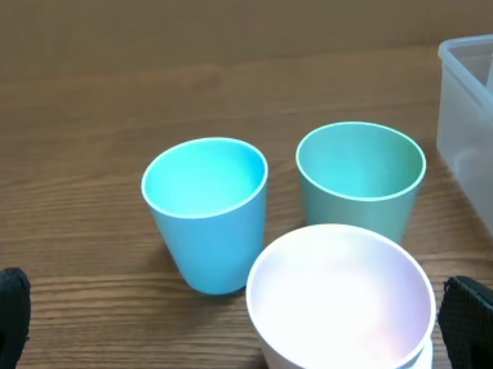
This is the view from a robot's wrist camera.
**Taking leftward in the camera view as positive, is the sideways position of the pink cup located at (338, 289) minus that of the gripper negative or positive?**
negative

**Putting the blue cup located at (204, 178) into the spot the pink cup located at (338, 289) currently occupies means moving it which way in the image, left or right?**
right

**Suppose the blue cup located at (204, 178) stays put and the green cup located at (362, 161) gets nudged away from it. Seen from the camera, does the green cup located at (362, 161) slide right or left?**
right

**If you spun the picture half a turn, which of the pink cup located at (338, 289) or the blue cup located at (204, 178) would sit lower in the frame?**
the blue cup

